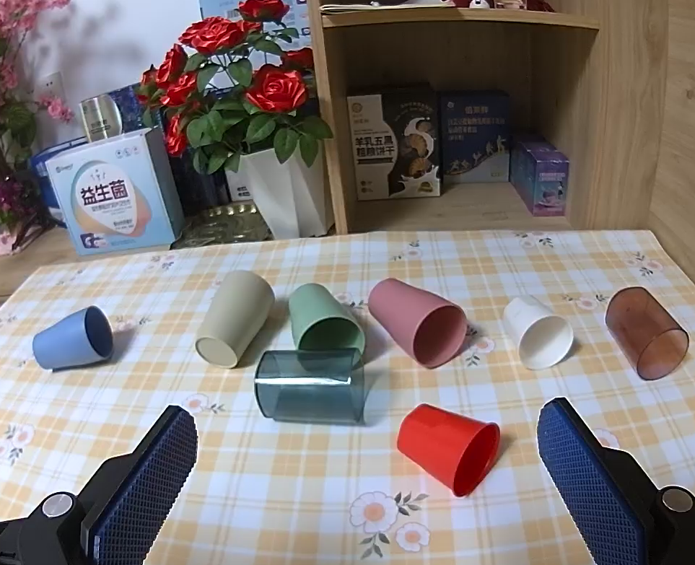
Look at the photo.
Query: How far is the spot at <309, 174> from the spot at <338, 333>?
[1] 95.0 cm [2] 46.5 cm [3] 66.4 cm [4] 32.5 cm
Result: 4
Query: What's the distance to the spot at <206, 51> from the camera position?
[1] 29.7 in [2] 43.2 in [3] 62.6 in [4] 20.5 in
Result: 4
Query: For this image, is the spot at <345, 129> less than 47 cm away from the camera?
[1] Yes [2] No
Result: 2
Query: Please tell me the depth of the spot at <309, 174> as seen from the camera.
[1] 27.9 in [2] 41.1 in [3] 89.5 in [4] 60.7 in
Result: 1
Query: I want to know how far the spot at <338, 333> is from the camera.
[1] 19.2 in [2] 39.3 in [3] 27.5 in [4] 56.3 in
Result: 1
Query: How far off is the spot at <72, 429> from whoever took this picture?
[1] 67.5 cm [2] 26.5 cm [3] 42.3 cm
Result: 3
